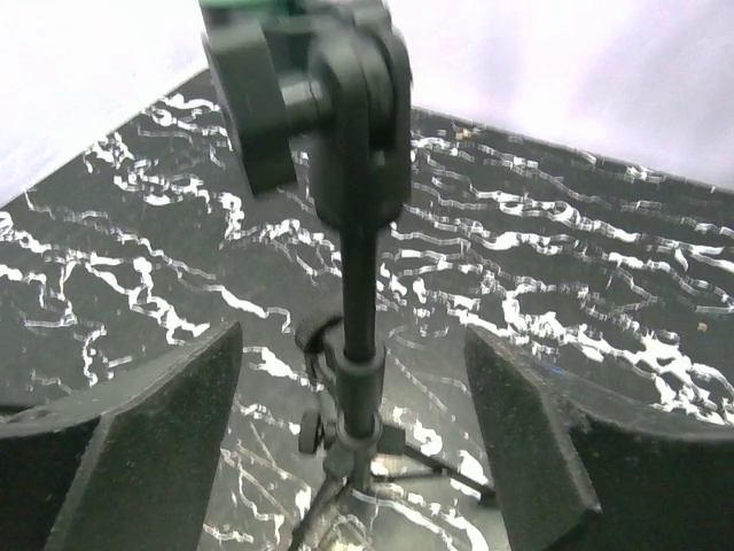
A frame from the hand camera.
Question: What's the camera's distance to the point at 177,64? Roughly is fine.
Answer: 60 centimetres

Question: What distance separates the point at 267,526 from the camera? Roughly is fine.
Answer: 27 centimetres

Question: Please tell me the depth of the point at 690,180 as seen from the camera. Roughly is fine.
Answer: 48 centimetres

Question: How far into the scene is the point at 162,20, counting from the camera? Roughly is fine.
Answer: 55 centimetres

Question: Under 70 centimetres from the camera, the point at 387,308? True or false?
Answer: true

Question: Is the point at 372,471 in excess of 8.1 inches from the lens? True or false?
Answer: true

